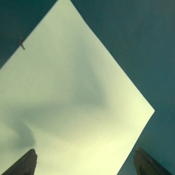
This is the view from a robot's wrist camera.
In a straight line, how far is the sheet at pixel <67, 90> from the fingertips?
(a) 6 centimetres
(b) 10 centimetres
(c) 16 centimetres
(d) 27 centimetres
(a) 6 centimetres
